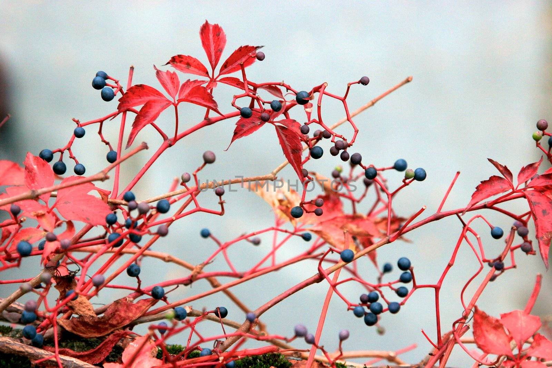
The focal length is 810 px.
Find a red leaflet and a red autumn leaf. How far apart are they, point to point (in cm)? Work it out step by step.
Red leaflet: pixel (291, 143), depth ~ 44.4 cm
Red autumn leaf: pixel (108, 318), depth ~ 47.1 cm
Gap across the image ~ 14.6 cm
Depth gap = 47.1 - 44.4 = 2.7 cm
Straight-line distance = sqrt(gap across the image**2 + depth gap**2) = sqrt(14.6**2 + 2.7**2) = 14.8 cm
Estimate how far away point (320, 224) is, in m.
0.582
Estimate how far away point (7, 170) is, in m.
0.449
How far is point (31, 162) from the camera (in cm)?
43.4
